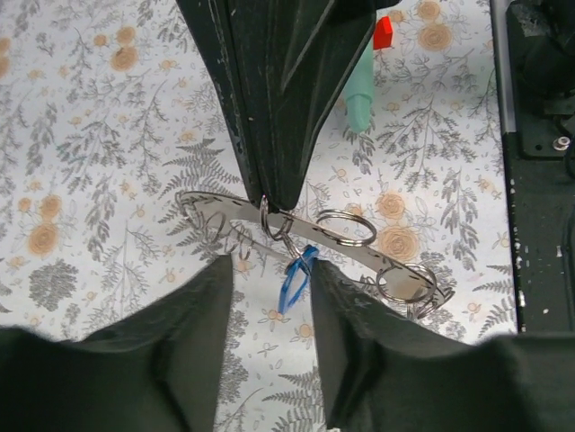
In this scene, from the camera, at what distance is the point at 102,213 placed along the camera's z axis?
455mm

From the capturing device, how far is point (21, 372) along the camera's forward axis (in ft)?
0.11

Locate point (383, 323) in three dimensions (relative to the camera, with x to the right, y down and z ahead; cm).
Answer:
(2.1, 2.4, 8.5)

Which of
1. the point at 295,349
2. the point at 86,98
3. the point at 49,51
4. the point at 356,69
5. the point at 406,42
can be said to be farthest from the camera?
the point at 49,51

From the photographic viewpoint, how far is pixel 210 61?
0.11 metres

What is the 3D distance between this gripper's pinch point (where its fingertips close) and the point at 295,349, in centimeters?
25.8

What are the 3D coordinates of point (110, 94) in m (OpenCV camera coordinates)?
(-0.236, -0.161, 0.507)

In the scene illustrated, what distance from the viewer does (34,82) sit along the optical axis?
1.746ft

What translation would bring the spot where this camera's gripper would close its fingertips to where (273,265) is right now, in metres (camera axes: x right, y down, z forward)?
(-0.008, 0.032, 0.261)

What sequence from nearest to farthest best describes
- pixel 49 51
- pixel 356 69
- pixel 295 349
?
1. pixel 295 349
2. pixel 356 69
3. pixel 49 51

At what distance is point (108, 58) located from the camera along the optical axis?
20.75 inches

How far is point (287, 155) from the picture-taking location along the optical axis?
0.12m

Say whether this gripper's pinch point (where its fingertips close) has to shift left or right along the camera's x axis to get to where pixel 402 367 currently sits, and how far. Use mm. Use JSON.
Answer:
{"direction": "right", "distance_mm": 20}

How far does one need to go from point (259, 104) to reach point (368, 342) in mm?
70

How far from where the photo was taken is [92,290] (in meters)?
0.43

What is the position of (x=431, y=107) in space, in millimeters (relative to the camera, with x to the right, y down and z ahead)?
(162, -122, 441)

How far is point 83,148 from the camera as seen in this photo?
1.599 feet

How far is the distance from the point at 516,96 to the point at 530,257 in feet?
0.58

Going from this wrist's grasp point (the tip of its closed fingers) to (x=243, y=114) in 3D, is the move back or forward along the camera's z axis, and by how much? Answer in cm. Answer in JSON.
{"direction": "back", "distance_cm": 3.7}

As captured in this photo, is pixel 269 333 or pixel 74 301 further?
pixel 74 301

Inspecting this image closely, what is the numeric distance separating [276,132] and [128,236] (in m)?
0.38

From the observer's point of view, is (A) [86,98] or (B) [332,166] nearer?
(B) [332,166]

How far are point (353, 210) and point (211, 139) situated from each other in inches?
7.47

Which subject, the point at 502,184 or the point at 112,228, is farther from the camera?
the point at 112,228

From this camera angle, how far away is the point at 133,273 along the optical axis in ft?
1.40

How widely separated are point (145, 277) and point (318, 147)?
24.3 centimetres

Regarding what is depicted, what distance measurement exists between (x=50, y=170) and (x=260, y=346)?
34.9 cm
